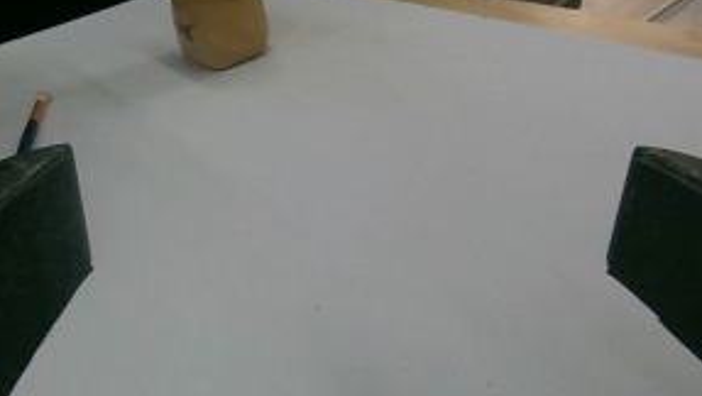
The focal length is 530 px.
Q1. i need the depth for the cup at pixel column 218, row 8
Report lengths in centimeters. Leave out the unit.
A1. 39.5

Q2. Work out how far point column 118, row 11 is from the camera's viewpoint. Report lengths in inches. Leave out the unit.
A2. 23.4

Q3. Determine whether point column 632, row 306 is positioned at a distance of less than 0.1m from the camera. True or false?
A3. false

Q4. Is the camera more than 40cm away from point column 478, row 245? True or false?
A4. false

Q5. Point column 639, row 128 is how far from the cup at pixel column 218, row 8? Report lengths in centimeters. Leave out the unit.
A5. 29.6

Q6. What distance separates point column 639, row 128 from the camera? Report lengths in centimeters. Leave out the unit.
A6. 30.3

